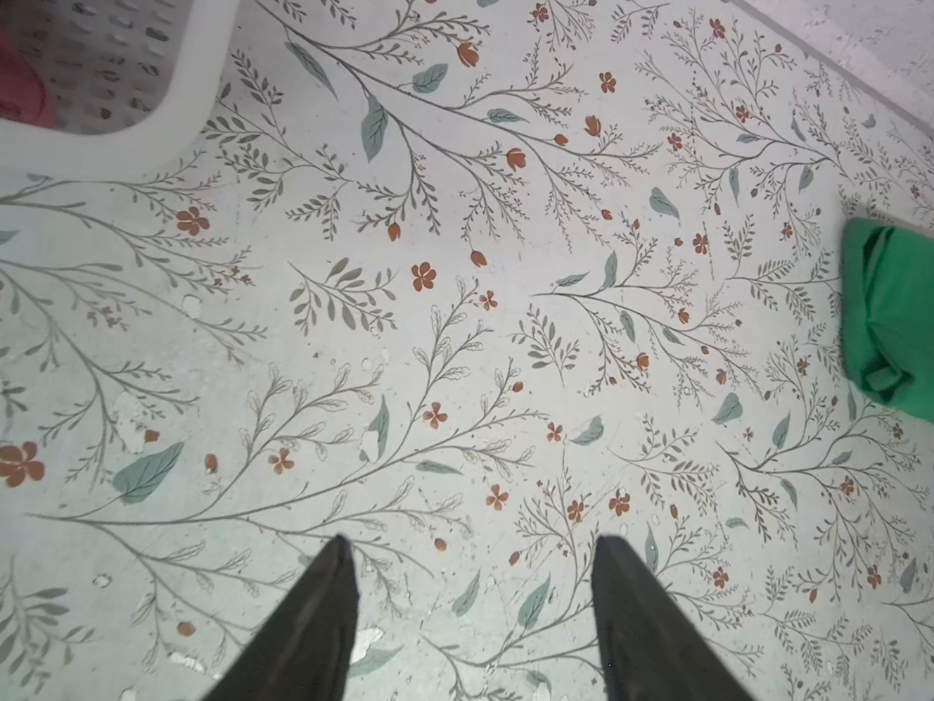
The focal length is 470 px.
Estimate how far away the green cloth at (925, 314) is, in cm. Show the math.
Real size ≈ 16.7 cm
Opposite edges: (924, 418), (926, 236)
Size in the image = √((926 − 924)² + (418 − 236)²) = 182 px
Distance = focal length × real size ÷ size in the image = 470 × 16.7 ÷ 182 = 43.1 cm
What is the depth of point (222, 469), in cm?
23.8
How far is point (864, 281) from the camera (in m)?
0.433
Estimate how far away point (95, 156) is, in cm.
14.9
